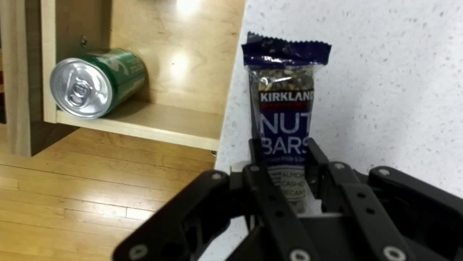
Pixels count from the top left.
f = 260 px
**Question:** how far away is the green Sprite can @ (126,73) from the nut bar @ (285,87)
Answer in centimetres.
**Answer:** 19.2

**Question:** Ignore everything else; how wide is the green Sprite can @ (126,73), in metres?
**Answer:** 0.057

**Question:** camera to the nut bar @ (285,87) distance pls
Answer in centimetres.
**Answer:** 13.4

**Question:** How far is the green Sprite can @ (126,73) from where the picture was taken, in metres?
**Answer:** 0.267

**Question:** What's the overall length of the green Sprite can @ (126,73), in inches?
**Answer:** 4.2

